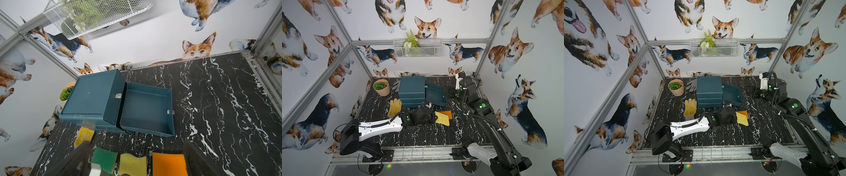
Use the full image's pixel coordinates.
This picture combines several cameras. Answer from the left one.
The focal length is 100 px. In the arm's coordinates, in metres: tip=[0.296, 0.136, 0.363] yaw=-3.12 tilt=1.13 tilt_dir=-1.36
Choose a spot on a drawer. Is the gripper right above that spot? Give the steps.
Drawer: at (147, 110)
Going straight down, the gripper lands at: (171, 160)
Error right in the picture ≈ -0.072 m
Error up in the picture ≈ 0.179 m
Picture right, in the arm's axes = (cos(yaw), sin(yaw)) = (cos(-3.12), sin(-3.12)) = (-1.000, -0.022)
Picture up, in the arm's axes = (-sin(yaw), cos(yaw)) = (0.022, -1.000)
Move = error right · picture right + error up · picture up = -0.072 · (-1.000, -0.022) + 0.179 · (0.022, -1.000) = (0.076, -0.177) m
Target = tip + move = (0.296, 0.136) + (0.076, -0.177) = (0.372, -0.041) m
Distance to move = √(0.076² + (-0.177)²) = 0.193 m
Lined up (within 0.02 m)? 0.193 ≥ 0.02, so no
